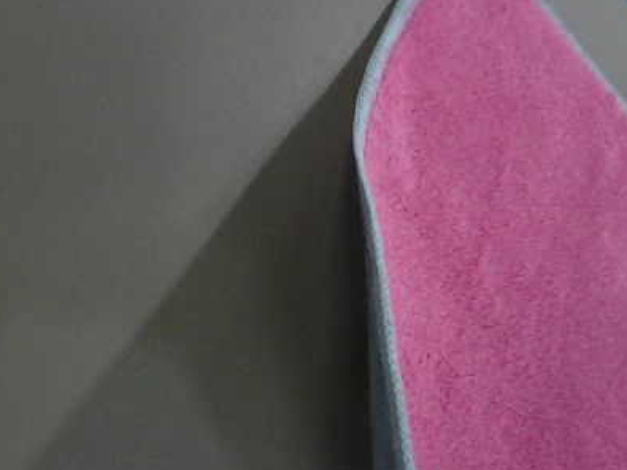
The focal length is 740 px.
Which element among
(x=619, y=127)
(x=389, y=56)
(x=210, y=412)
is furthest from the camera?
(x=619, y=127)

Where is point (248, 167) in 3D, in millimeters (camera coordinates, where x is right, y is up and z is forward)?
(-20, 21, 226)

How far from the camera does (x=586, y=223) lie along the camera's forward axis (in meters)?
0.287

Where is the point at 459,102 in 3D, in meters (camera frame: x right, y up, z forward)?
(0.052, 0.047, 0.259)

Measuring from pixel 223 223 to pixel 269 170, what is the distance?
22mm

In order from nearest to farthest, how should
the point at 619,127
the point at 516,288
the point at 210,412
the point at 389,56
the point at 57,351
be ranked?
the point at 57,351
the point at 210,412
the point at 389,56
the point at 516,288
the point at 619,127

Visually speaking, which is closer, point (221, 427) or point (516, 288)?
point (221, 427)

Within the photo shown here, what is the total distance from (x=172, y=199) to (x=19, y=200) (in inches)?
1.58

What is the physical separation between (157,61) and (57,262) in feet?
0.205

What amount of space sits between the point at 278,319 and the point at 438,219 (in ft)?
0.209

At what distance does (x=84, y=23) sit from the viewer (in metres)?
0.202

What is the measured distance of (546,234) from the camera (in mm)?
276

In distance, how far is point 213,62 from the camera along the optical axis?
0.721 ft

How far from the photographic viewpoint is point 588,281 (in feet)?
0.947

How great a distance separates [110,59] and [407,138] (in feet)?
0.325

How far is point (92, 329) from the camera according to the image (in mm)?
207

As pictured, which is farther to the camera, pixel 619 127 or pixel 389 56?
pixel 619 127

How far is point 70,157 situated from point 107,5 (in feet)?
0.142

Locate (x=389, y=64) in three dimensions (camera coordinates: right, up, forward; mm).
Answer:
(26, 58, 247)

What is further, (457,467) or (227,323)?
(457,467)

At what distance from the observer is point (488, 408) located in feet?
0.861

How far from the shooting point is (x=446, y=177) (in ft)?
0.824

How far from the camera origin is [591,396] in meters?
0.292
